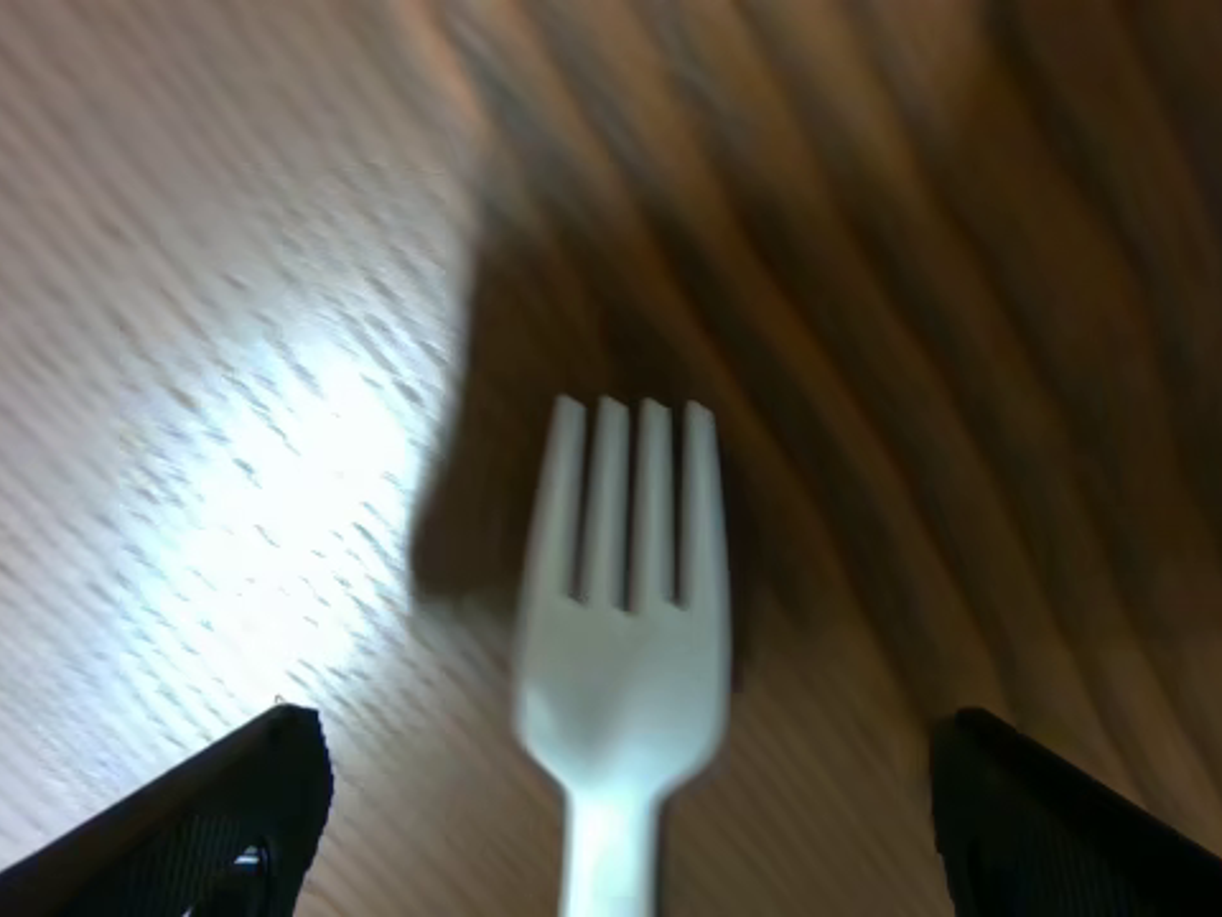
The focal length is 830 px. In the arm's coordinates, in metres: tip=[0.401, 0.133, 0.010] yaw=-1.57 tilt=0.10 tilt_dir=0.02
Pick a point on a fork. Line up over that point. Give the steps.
Fork: pixel (622, 658)
Where the gripper would land: (607, 692)
Offset right in the picture: about 0.002 m
Offset up in the picture: about 0.005 m
Picture right, in the arm's axes = (cos(yaw), sin(yaw)) = (cos(-1.57), sin(-1.57)) = (0.001, -1.000)
Picture up, in the arm's axes = (-sin(yaw), cos(yaw)) = (1.000, 0.001)
Move = offset right * picture right + offset up * picture up = 0.002 * (0.001, -1.000) + 0.005 * (1.000, 0.001) = (0.005, -0.002) m
New position = tip + move = (0.401, 0.133) + (0.005, -0.002) = (0.406, 0.131) m
Length of the move = sqrt(0.005^2 + (-0.002)^2) = 0.005 m
Already lined up (within 0.02 m)? 0.005 < 0.02, so yes
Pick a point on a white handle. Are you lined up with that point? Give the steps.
White handle: pixel (612, 854)
Where the gripper would land: (607, 692)
Offset right in the picture: about 0.001 m
Offset up in the picture: about -0.027 m
Picture right, in the arm's axes = (cos(yaw), sin(yaw)) = (cos(-1.57), sin(-1.57)) = (0.001, -1.000)
Picture up, in the arm's axes = (-sin(yaw), cos(yaw)) = (1.000, 0.001)
Move = offset right * picture right + offset up * picture up = 0.001 * (0.001, -1.000) + (-0.027) * (1.000, 0.001) = (-0.027, -0.001) m
New position = tip + move = (0.401, 0.133) + (-0.027, -0.001) = (0.374, 0.132) m
Length of the move = sqrt((-0.027)^2 + (-0.001)^2) = 0.027 m
Lined up (within 0.02 m)? 0.027 >= 0.02, so no
